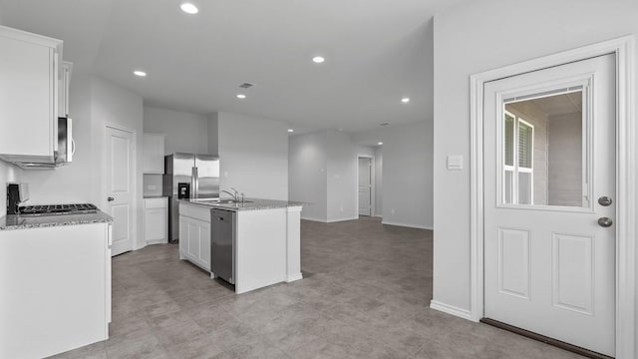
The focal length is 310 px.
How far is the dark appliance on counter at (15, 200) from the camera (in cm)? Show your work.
Edges: (15, 182), (15, 214)
True span ≈ 27.0 cm
Span in the image = 214 - 182 = 32 px
Depth = focal length × true span / span in the image = 310 × 27.0 / 32 = 261.6 cm
